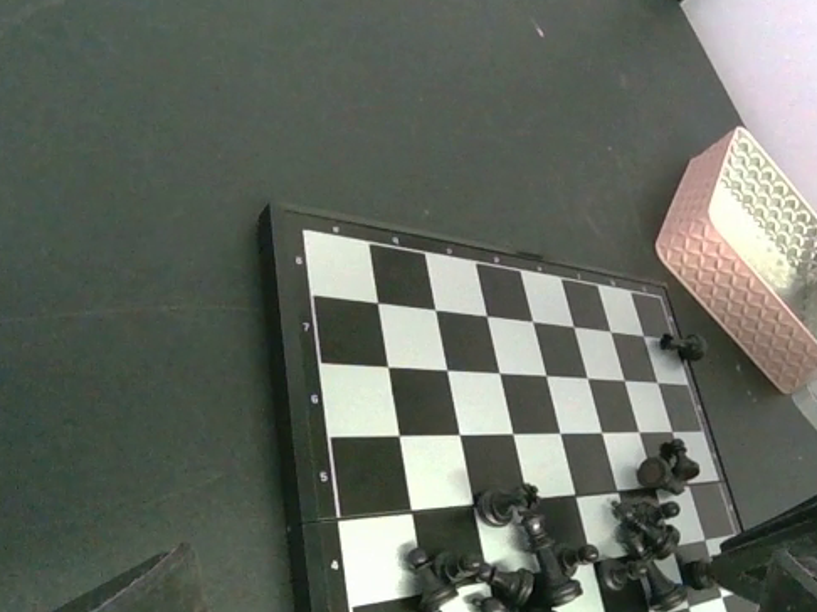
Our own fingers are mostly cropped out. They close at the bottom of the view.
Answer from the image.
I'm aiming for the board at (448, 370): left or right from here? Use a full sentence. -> For alignment with the board at (448, 370), the direction of travel is left.
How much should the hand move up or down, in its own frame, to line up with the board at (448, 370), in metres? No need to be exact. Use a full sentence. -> The gripper's vertical error to the board at (448, 370), expressed in its own frame, is 0.06 metres down.
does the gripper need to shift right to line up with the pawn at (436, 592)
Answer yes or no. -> No
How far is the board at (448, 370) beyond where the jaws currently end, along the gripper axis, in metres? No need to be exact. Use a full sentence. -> Depth-wise, along the approach, the board at (448, 370) lies in front of the fingers by 0.21 metres.
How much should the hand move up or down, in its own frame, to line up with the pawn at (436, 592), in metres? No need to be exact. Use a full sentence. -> The gripper's vertical error to the pawn at (436, 592), expressed in its own frame, is 0.11 metres down.
